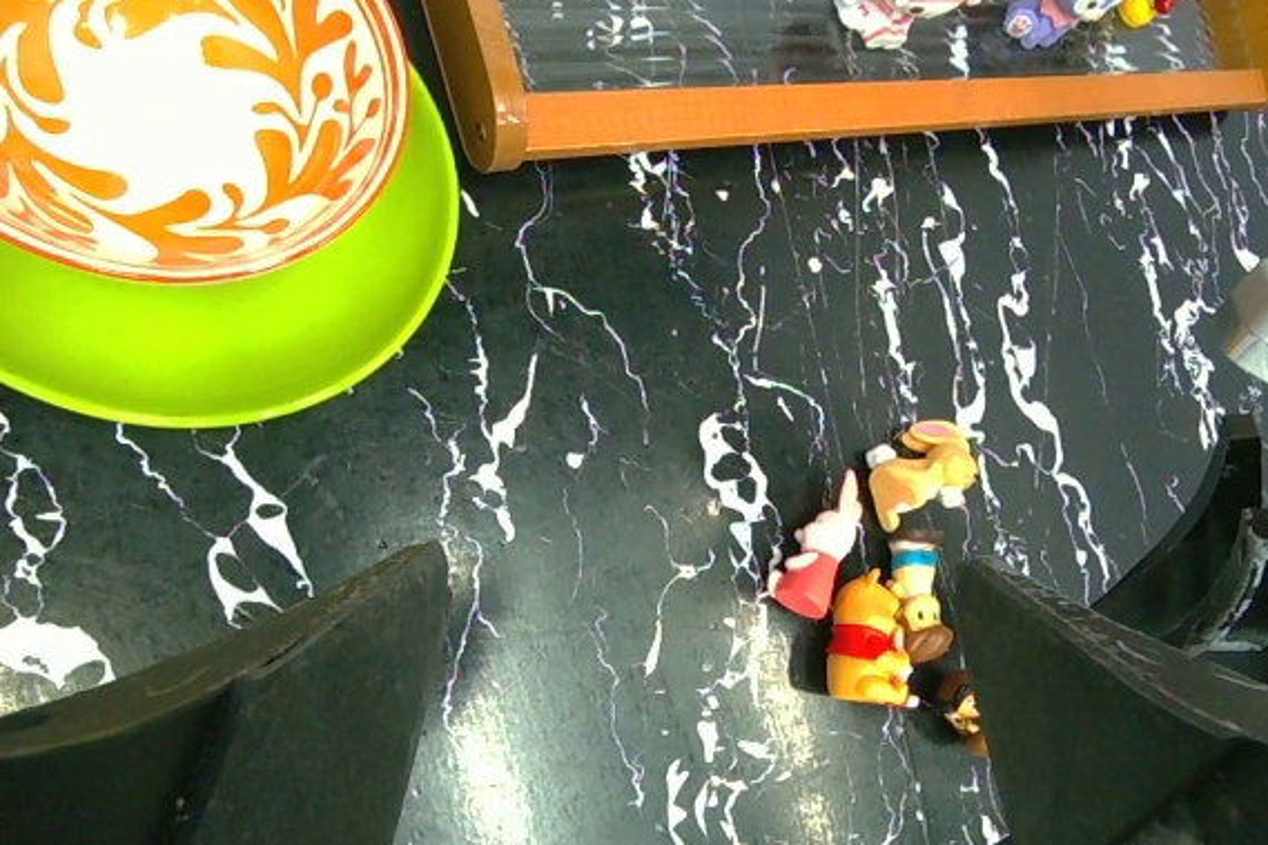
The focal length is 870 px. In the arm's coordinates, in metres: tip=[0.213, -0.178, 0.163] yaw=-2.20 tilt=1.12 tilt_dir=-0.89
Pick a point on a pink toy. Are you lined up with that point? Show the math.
Pink toy: at (805, 583)
Where the gripper would land if it went straight down: (484, 592)
Gap right in the picture ≈ 0.112 m
Gap up in the picture ≈ 0.006 m
Picture right, in the arm's axes = (cos(yaw), sin(yaw)) = (cos(-2.20), sin(-2.20)) = (-0.589, -0.808)
Picture up, in the arm's axes = (-sin(yaw), cos(yaw)) = (0.808, -0.589)
Move = gap right × picture right + gap up × picture up = 0.112 × (-0.589, -0.808) + 0.006 × (0.808, -0.589) = (-0.061, -0.094) m
New position = tip + move = (0.213, -0.178) + (-0.061, -0.094) = (0.152, -0.272) m
Length of the move = √((-0.061)² + (-0.094)²) = 0.112 m
Lined up (within 0.02 m)? 0.112 ≥ 0.02, so no
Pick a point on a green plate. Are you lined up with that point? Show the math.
Green plate: at (215, 355)
Where the gripper would land if it went straight down: (484, 592)
Gap right in the picture ≈ -0.084 m
Gap up in the picture ≈ 0.065 m
Picture right, in the arm's axes = (cos(yaw), sin(yaw)) = (cos(-2.20), sin(-2.20)) = (-0.589, -0.808)
Picture up, in the arm's axes = (-sin(yaw), cos(yaw)) = (0.808, -0.589)
Move = gap right × picture right + gap up × picture up = -0.084 × (-0.589, -0.808) + 0.065 × (0.808, -0.589) = (0.102, 0.030) m
New position = tip + move = (0.213, -0.178) + (0.102, 0.030) = (0.315, -0.148) m
Length of the move = √(0.102² + 0.030²) = 0.106 m
Lined up (within 0.02 m)? 0.106 ≥ 0.02, so no
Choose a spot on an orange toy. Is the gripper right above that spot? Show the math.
Orange toy: at (870, 667)
Where the gripper would land if it went straight down: (484, 592)
Gap right in the picture ≈ 0.136 m
Gap up in the picture ≈ -0.024 m
Picture right, in the arm's axes = (cos(yaw), sin(yaw)) = (cos(-2.20), sin(-2.20)) = (-0.589, -0.808)
Picture up, in the arm's axes = (-sin(yaw), cos(yaw)) = (0.808, -0.589)
Move = gap right × picture right + gap up × picture up = 0.136 × (-0.589, -0.808) + (-0.024) × (0.808, -0.589) = (-0.099, -0.096) m
New position = tip + move = (0.213, -0.178) + (-0.099, -0.096) = (0.114, -0.274) m
Length of the move = √((-0.099)² + (-0.096)²) = 0.138 m
Lined up (within 0.02 m)? 0.138 ≥ 0.02, so no
